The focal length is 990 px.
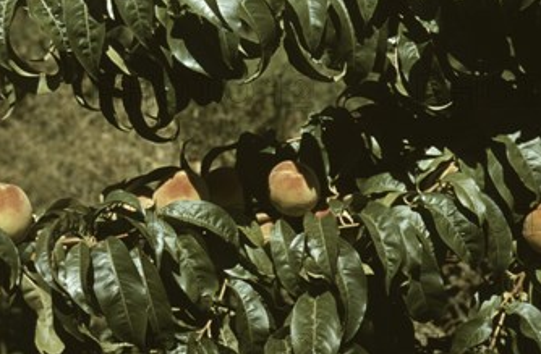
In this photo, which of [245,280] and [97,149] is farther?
[97,149]

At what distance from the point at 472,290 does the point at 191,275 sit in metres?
1.24

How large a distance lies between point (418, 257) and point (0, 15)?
76 cm

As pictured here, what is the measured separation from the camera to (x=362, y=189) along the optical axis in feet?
5.84

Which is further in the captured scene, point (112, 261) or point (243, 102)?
point (243, 102)

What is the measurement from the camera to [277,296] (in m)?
1.69

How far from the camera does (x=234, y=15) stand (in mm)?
1454

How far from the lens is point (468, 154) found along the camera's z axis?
5.68 ft

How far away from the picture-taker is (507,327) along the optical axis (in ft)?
5.62

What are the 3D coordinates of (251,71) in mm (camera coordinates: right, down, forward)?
(-31, -173, 1625)

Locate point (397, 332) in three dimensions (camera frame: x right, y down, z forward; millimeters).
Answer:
(224, 274, 1771)

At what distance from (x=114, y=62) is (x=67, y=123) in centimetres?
327

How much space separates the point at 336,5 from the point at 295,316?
49 cm

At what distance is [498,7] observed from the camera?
1.60m

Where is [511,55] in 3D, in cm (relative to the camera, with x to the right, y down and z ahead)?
(41, -21, 170)

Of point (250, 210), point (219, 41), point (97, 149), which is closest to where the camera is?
point (219, 41)

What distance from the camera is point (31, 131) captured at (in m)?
4.80

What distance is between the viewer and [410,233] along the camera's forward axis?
1.60 metres

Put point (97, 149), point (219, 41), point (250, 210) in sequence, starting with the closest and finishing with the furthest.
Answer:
point (219, 41) < point (250, 210) < point (97, 149)

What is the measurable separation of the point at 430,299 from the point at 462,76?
1.26ft

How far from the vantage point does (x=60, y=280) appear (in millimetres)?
1556

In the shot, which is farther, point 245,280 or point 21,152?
point 21,152

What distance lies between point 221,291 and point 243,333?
3.1 inches
